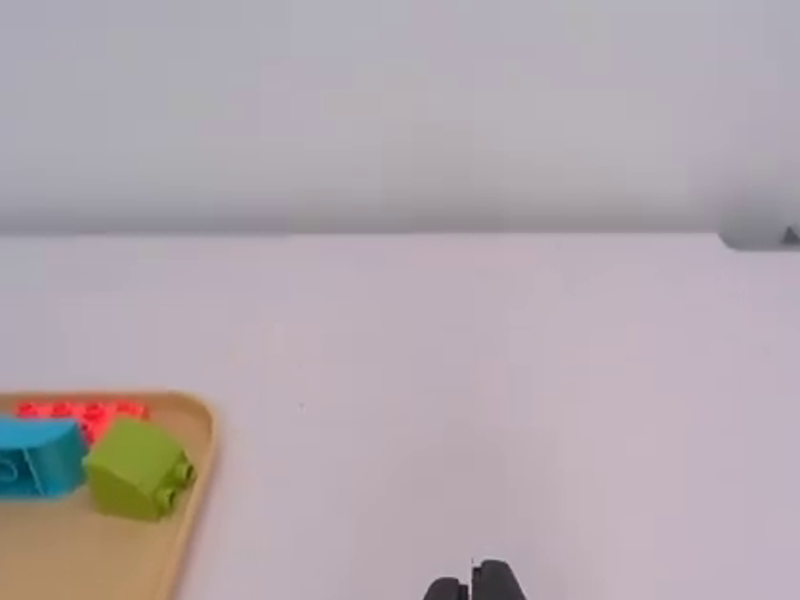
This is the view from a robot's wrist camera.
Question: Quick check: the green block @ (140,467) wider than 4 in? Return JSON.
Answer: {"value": false}

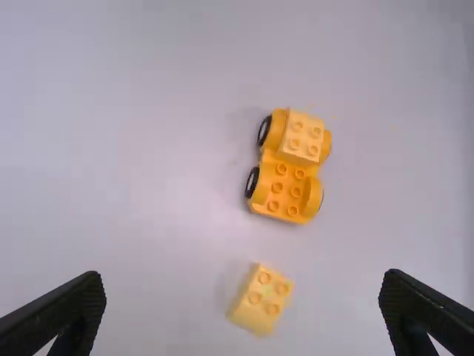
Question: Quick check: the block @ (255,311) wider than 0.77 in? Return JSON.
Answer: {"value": true}

